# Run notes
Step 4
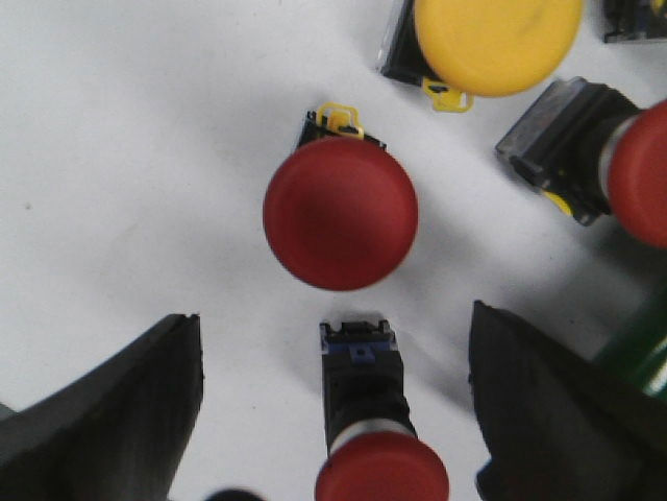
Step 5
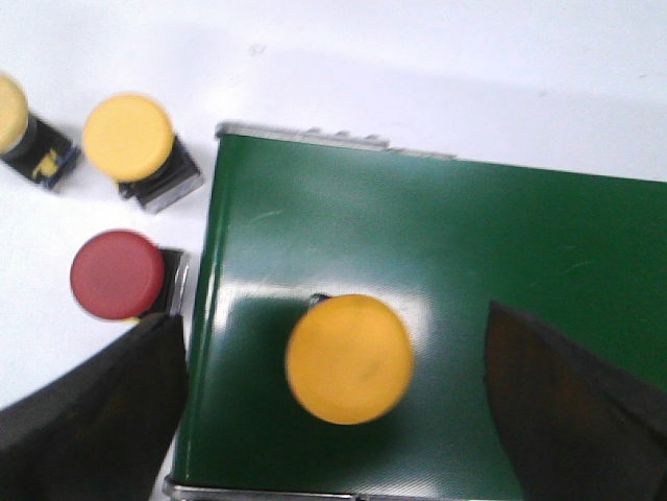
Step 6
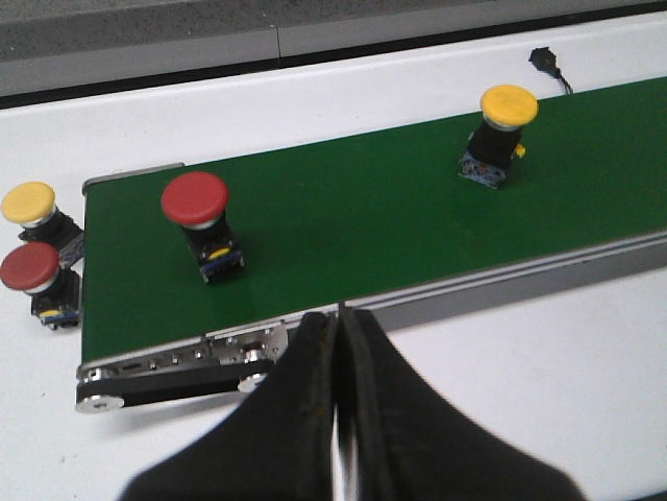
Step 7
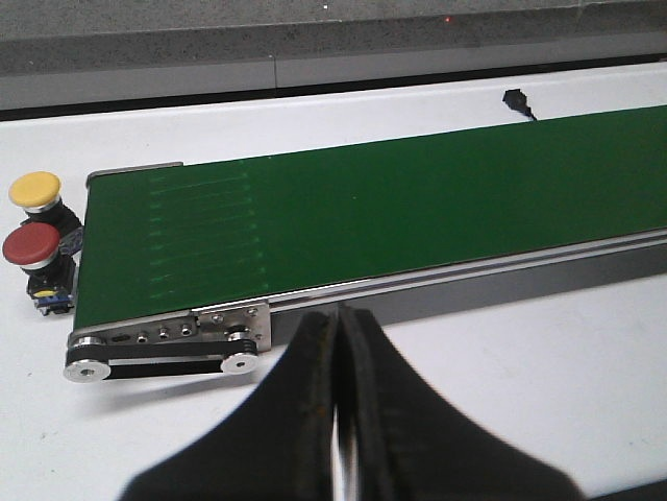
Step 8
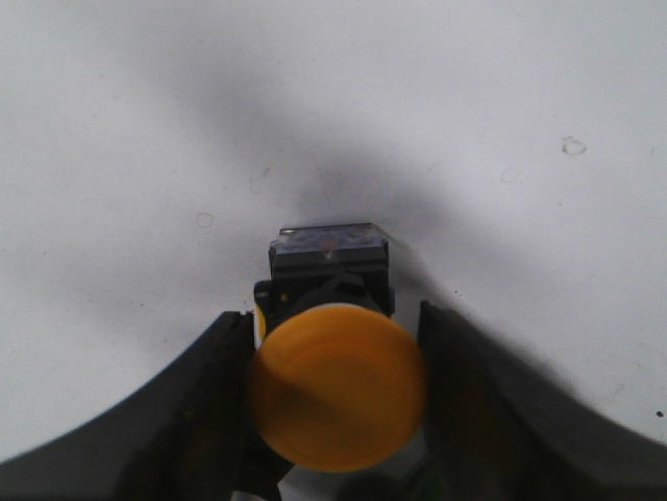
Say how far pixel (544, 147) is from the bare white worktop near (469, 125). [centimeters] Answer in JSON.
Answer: {"answer_cm": 3}
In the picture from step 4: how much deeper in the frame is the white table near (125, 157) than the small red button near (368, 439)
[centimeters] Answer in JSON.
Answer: {"answer_cm": 5}
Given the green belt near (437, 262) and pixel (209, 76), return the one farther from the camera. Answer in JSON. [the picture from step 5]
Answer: {"answer": "pixel (209, 76)"}
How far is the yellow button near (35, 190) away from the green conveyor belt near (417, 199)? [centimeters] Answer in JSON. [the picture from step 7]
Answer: {"answer_cm": 31}
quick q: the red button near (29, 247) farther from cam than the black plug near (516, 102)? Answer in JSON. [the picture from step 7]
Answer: {"answer": false}
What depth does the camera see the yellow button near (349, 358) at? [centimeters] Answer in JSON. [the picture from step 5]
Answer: {"answer_cm": 16}
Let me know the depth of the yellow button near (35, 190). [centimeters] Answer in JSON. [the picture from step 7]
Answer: {"answer_cm": 42}
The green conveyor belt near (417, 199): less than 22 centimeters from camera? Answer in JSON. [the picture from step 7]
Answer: {"answer": false}
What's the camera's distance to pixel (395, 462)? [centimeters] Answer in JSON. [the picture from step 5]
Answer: {"answer_cm": 22}
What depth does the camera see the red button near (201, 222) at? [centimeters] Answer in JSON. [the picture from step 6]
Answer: {"answer_cm": 29}
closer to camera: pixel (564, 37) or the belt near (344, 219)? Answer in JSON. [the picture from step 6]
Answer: {"answer": "belt near (344, 219)"}
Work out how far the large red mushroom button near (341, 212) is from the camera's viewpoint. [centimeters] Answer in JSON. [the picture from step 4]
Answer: {"answer_cm": 12}
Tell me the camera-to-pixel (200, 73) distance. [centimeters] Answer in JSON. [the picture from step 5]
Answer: {"answer_cm": 31}
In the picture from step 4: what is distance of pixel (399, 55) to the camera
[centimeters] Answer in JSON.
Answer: {"answer_cm": 16}
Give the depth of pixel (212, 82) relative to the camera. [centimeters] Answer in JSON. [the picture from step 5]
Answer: {"answer_cm": 31}
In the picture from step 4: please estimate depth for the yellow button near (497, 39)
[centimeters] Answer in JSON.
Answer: {"answer_cm": 12}
